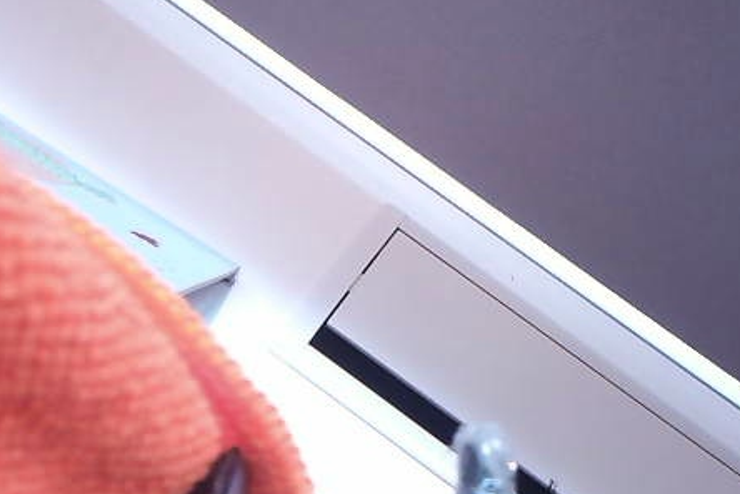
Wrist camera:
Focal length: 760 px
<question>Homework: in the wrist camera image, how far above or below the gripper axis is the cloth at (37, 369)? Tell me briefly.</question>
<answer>2.8 centimeters up.</answer>
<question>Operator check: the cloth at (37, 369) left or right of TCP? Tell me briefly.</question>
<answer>Easy: left.</answer>
